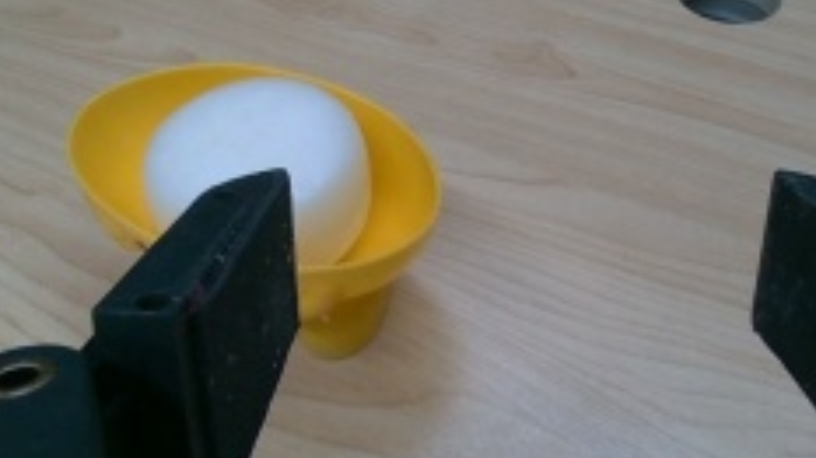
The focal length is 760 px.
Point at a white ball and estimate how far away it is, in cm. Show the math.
Location: (267, 124)
Endpoints: (154, 136), (368, 189)
Span in pixels = √((368 - 154)² + (189 - 136)²) = 220 px
Actual span ≈ 6.4 cm
Distance = focal length · actual span / span in pixels = 760 · 6.4 / 220 = 22.1 cm
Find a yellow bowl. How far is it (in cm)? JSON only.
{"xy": [344, 291], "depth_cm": 21.0}
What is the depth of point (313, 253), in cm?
21.8
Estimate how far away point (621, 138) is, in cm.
30.7
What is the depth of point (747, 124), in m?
0.309
